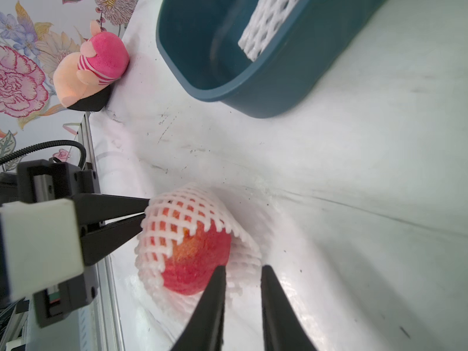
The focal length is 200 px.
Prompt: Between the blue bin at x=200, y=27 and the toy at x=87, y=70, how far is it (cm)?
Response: Around 31.1 centimeters, point to point.

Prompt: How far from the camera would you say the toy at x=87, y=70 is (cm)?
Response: Estimated at 37.9 centimeters.

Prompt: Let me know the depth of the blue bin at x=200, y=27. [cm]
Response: The camera is 20.5 centimeters from the blue bin at x=200, y=27.

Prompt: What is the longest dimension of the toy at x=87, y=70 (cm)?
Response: It measures roughly 17.4 centimeters.

